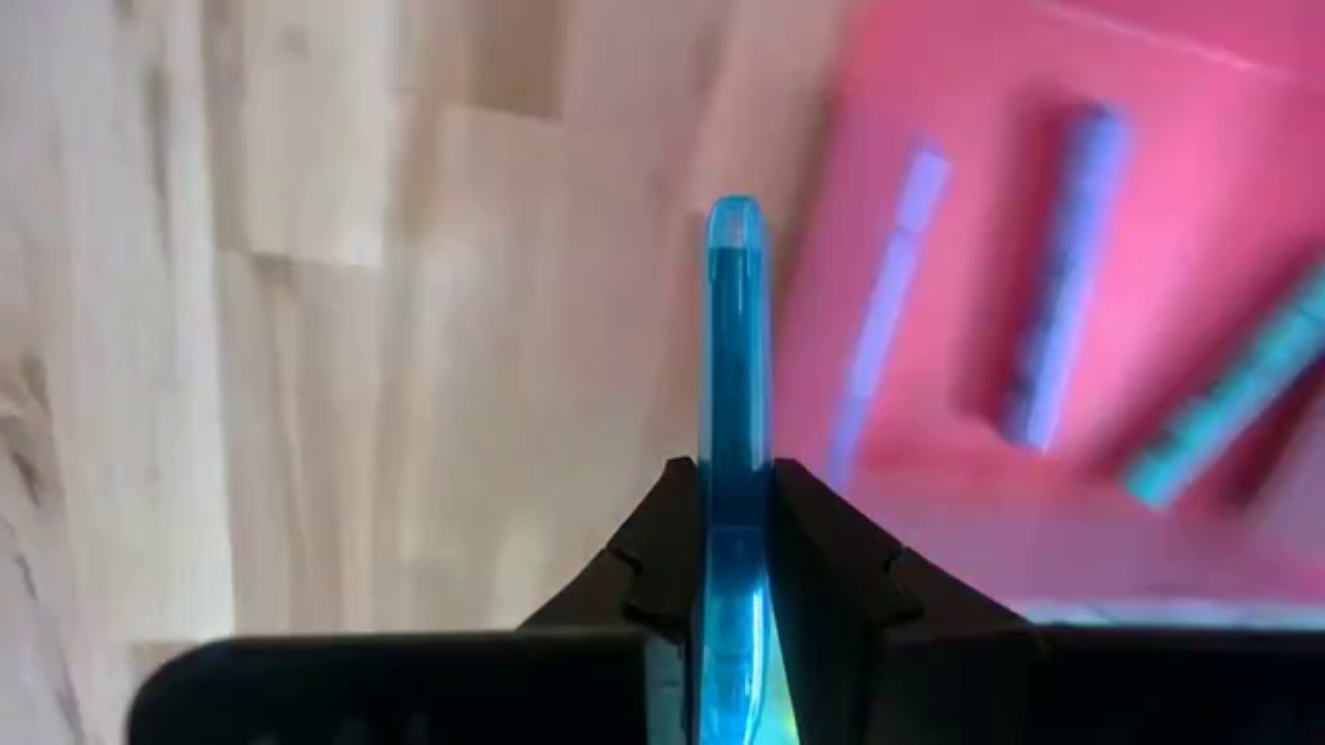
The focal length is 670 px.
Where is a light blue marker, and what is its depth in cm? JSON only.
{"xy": [1286, 348], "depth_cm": 27.1}
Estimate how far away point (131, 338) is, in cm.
19.1
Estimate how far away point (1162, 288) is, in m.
0.263
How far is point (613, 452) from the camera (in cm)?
24.4
